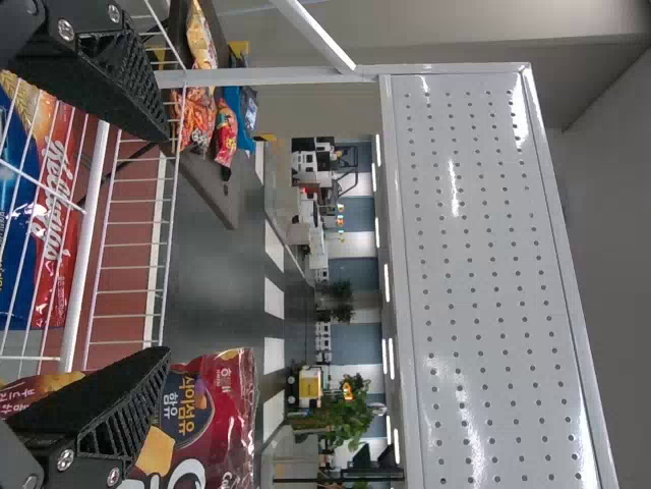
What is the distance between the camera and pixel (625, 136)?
2014 mm.
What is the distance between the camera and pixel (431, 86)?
491 mm.
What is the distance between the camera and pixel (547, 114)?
2363 mm.
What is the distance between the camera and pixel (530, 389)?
386 mm.
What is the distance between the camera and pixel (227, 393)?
379 mm.
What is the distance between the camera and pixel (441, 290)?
416 mm.
